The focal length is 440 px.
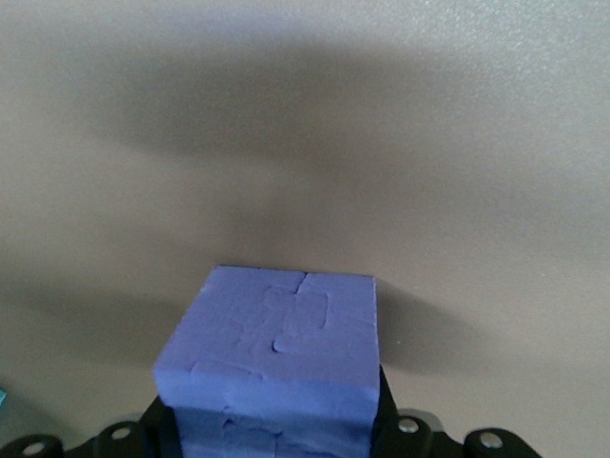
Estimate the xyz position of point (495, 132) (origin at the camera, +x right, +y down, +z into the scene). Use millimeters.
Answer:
(59, -30, 136)

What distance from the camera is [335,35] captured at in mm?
132

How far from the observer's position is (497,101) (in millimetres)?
132

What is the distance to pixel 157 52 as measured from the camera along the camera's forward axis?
143 mm

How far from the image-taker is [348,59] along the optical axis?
0.134 metres

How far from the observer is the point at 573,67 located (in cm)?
12.6

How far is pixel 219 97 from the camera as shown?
0.145 metres

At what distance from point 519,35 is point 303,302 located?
4.10 inches

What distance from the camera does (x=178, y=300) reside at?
0.180m

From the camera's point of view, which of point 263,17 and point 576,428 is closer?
point 263,17

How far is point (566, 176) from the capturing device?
0.138 meters

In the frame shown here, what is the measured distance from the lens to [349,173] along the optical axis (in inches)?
5.83

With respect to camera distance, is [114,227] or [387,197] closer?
[387,197]

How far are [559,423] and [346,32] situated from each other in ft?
0.552

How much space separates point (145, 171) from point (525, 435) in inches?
7.19

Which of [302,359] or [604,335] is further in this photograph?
[604,335]

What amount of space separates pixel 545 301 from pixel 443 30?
99mm

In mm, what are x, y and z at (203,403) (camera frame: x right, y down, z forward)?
(-28, 49, 123)

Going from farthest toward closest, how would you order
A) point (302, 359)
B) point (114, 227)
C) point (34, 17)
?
point (114, 227)
point (34, 17)
point (302, 359)

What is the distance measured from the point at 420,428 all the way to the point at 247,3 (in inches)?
5.12

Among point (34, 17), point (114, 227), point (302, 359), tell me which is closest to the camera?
point (302, 359)

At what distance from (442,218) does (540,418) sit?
0.096 metres

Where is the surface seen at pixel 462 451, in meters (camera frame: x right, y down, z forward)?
(0.039, 0.056, 0.110)
